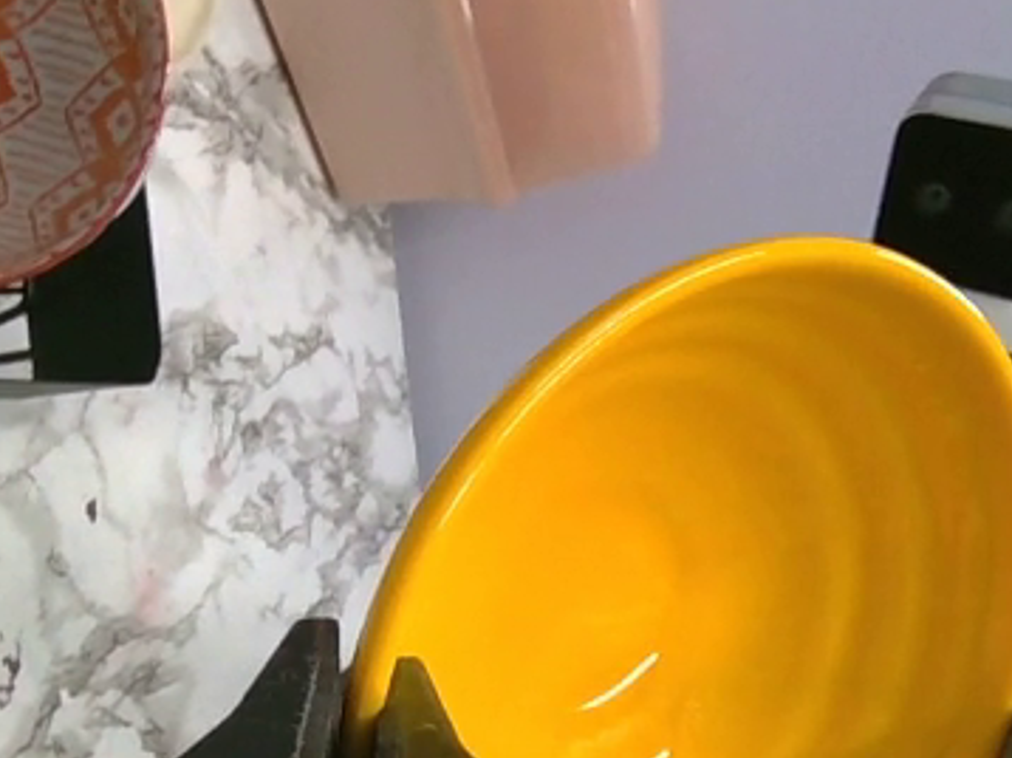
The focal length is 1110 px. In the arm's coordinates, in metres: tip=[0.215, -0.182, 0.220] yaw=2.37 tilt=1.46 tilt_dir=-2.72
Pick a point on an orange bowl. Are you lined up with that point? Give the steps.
Orange bowl: at (725, 558)
Where the gripper would land, going straight down: left of the image
Error right in the image ≈ 0.053 m
Error up in the image ≈ 0.028 m
Image right, in the arm's axes = (cos(yaw), sin(yaw)) = (cos(2.37), sin(2.37)) = (-0.717, 0.697)
Image up, in the arm's axes = (-sin(yaw), cos(yaw)) = (-0.697, -0.717)
Move = error right * image right + error up * image up = 0.053 * (-0.717, 0.697) + 0.028 * (-0.697, -0.717) = (-0.058, 0.017) m
Goal = tip + move = (0.215, -0.182) + (-0.058, 0.017) = (0.157, -0.165) m
Distance to move = sqrt((-0.058)^2 + 0.017^2) = 0.060 m
Lined up (within 0.02 m)? 0.060 >= 0.02, so no
